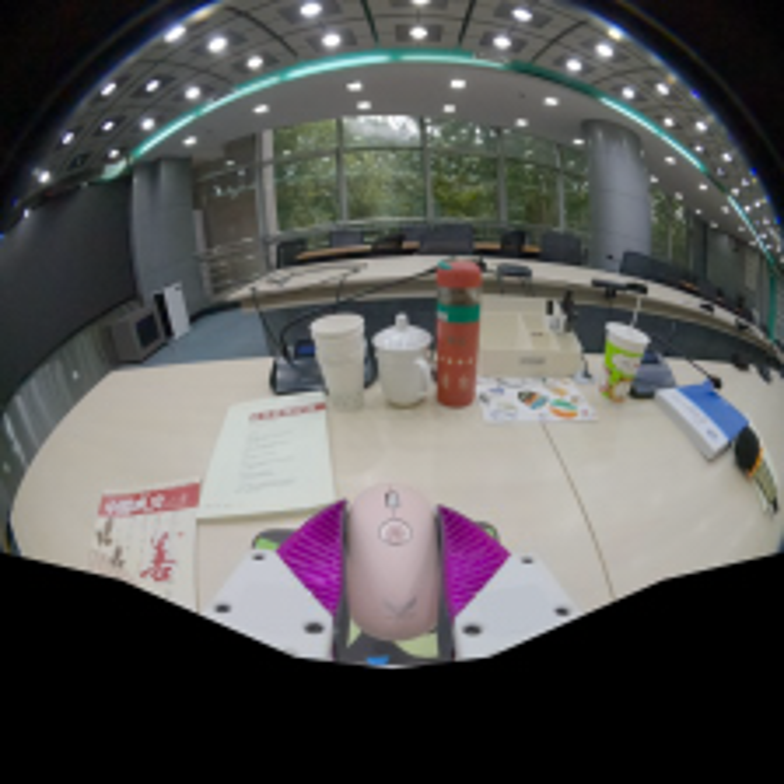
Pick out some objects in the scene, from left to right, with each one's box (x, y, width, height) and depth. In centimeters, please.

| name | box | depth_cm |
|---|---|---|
| white paper document | [196, 392, 140, 126] | 39.1 |
| white lidded teacup | [371, 315, 63, 91] | 45.1 |
| red bottle | [438, 262, 45, 144] | 39.2 |
| sticker sheet | [476, 378, 122, 46] | 49.2 |
| beige storage box | [480, 294, 101, 84] | 56.0 |
| white paper cup | [598, 322, 53, 80] | 39.3 |

